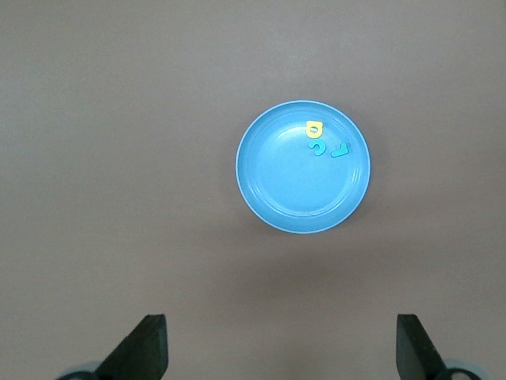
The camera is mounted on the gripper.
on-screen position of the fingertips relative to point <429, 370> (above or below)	Above
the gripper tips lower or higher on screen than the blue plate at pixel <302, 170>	Lower
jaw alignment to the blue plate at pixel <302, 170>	Right 3 millimetres / up 32 millimetres
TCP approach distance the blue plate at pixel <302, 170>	430 millimetres
